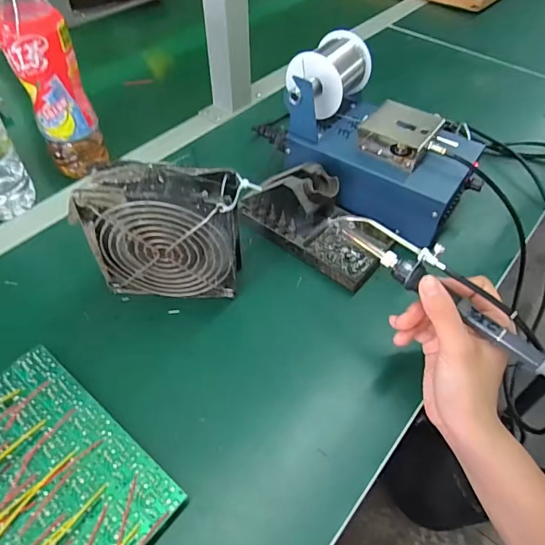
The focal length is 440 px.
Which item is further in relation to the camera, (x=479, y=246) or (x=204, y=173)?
(x=479, y=246)

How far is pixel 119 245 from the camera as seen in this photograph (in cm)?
35.5

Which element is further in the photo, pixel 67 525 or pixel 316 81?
pixel 316 81

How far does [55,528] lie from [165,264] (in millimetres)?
200

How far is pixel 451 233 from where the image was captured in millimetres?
546

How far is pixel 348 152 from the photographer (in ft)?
1.452

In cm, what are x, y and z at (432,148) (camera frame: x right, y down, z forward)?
(15.6, -12.0, 42.3)

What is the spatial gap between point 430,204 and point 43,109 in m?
0.405

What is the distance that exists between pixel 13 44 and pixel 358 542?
1.028 m

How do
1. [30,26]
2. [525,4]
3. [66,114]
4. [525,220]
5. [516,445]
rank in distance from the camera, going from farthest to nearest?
[525,4]
[525,220]
[66,114]
[30,26]
[516,445]

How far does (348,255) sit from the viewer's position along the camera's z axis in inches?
17.19

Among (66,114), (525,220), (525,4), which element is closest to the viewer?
(66,114)

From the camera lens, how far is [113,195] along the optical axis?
32.1 centimetres

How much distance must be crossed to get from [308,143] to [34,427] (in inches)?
13.75

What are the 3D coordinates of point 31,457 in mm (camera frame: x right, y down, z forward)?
(-167, 129, 302)

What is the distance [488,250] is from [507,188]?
10.3cm

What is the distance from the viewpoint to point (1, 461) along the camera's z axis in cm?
30.1

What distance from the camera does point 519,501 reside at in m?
0.304

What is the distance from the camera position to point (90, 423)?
319 millimetres

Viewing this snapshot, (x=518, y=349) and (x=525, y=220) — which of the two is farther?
(x=525, y=220)

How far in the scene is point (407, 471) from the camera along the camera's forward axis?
0.925 m

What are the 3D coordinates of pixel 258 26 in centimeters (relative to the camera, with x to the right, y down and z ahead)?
(-2.4, -43.6, 77.3)

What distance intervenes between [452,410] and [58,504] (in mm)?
276
